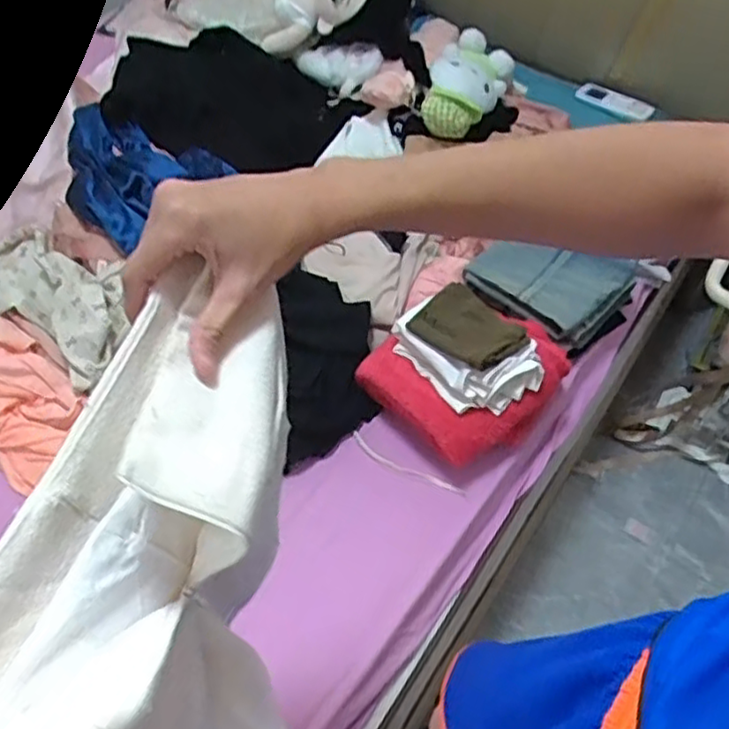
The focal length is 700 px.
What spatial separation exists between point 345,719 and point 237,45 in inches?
49.06

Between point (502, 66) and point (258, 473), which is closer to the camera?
point (258, 473)

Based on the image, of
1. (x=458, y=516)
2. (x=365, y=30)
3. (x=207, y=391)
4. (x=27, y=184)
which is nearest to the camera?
(x=207, y=391)

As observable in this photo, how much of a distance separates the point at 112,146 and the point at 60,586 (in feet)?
3.337

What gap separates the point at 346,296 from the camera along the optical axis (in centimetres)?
114.3

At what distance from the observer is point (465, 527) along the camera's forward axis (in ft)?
3.544

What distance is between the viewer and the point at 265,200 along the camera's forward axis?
397mm

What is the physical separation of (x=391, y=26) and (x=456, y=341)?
0.709 meters

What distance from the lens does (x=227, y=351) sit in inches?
15.31

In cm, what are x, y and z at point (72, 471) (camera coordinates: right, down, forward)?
(-14.1, 5.2, 33.9)

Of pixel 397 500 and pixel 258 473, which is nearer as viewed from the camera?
pixel 258 473

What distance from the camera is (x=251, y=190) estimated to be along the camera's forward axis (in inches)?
15.65

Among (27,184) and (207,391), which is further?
(27,184)

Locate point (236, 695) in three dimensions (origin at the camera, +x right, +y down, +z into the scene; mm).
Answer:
(-81, 210, 443)

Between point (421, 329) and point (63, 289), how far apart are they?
0.589m

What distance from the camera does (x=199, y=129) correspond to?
1464 millimetres

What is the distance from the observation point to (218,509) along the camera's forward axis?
1.117 ft

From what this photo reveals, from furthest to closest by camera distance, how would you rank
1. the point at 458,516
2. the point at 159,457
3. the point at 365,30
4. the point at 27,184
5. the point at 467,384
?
the point at 365,30 > the point at 27,184 > the point at 458,516 > the point at 467,384 > the point at 159,457

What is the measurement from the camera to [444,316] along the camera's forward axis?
1017 mm

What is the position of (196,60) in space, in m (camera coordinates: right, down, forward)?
(-0.344, -0.621, 1.431)

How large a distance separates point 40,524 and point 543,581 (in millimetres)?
1265

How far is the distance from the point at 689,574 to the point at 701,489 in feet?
0.652

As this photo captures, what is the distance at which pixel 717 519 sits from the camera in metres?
1.469
